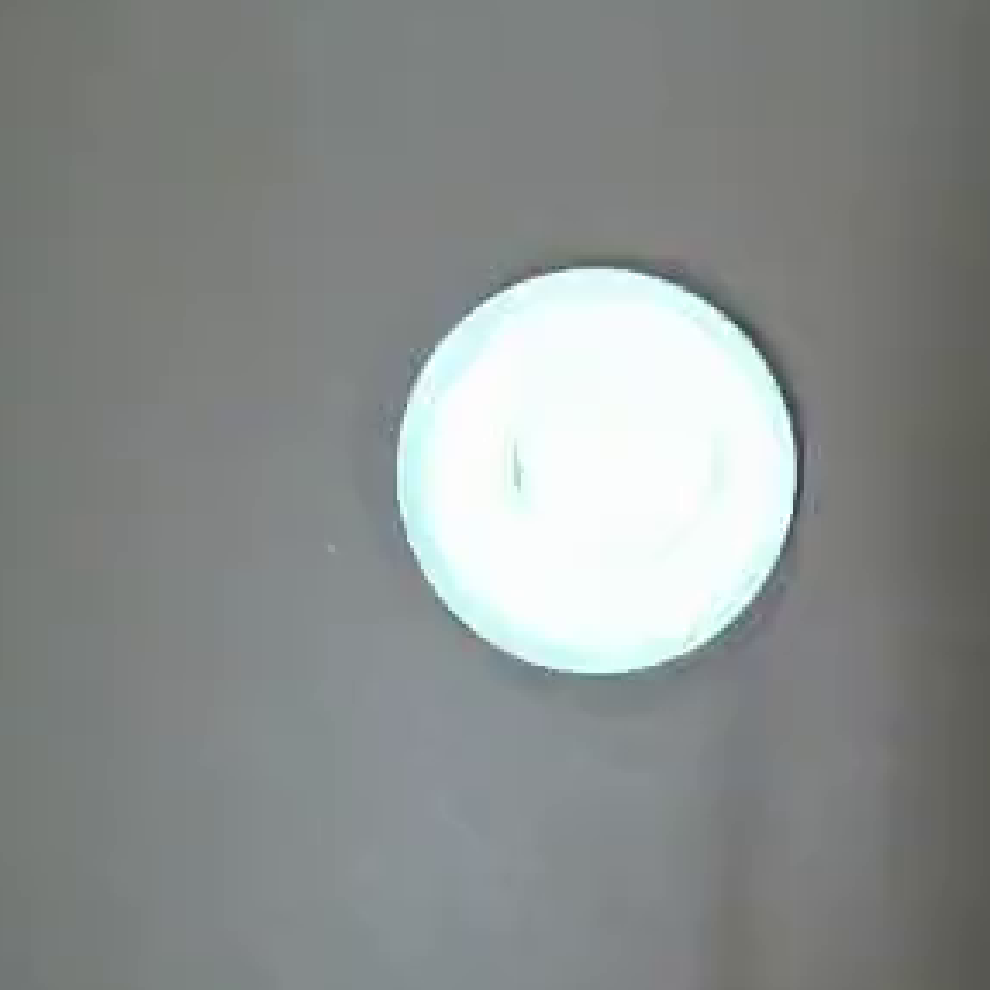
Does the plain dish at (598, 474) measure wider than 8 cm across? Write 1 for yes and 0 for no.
1
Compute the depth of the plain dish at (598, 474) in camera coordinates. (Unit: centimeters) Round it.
Approx. 63 cm.
